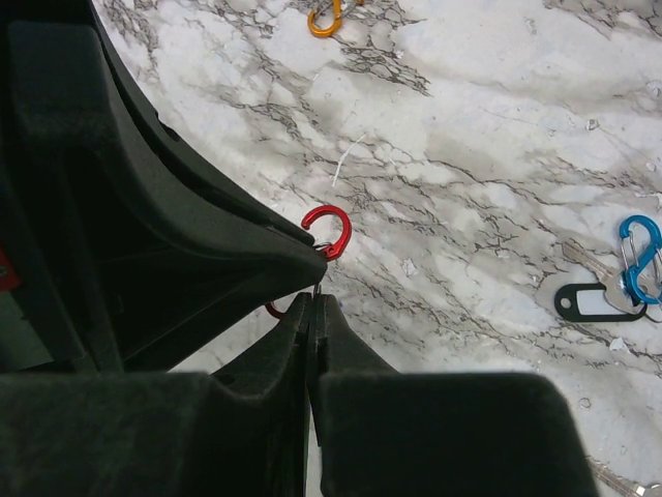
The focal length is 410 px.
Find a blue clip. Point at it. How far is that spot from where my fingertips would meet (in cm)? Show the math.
Where the fingertips would meet: pixel (314, 300), depth: about 14.9 cm
Blue clip: pixel (644, 263), depth: about 22.5 cm
Forward = object depth - fingertip depth = 22.5 - 14.9 = 7.6 cm
Right of the fingertips: about 18.2 cm
Down from the fingertips: about -1.1 cm
Total distance = sqrt(forward^2 + right^2 + down^2) = sqrt(7.6^2 + 18.2^2 + (-1.1)^2) = 19.8 cm
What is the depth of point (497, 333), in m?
0.235
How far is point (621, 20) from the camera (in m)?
0.262
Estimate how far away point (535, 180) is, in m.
0.249
